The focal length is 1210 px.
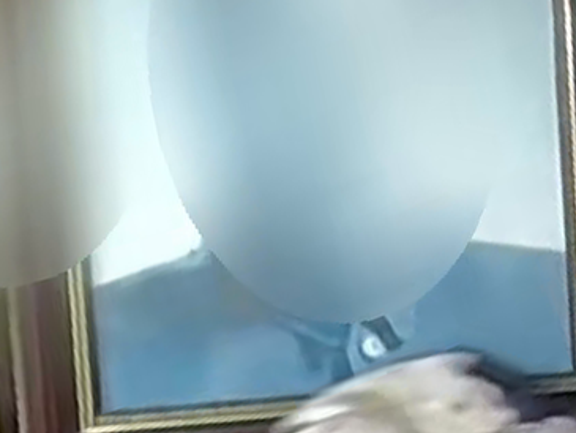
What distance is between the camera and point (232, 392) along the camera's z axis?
627 millimetres

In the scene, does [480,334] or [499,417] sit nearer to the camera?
[499,417]

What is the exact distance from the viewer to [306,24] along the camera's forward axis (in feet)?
1.984

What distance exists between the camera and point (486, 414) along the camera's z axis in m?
0.562

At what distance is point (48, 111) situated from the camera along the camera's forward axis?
0.607 meters

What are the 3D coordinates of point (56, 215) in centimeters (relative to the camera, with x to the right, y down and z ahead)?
(-11.5, -0.1, 61.6)

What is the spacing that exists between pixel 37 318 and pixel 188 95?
13.4cm

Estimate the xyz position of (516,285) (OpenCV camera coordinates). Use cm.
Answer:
(11.9, 3.6, 62.9)

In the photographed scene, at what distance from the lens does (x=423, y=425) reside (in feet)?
1.911

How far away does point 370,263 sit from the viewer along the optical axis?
614 millimetres

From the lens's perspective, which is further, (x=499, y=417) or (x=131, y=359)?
(x=131, y=359)

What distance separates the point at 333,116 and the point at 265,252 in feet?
0.252

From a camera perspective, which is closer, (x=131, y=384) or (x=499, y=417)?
(x=499, y=417)

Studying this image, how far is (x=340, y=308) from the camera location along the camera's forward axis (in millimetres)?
617

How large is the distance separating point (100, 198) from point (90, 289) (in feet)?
0.152

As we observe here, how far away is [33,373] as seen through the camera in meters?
0.625

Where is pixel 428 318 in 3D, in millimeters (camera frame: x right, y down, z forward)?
(73, 53, 633)

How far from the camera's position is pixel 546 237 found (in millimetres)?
621

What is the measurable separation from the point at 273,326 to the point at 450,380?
0.099 m

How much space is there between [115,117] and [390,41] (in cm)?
14.3
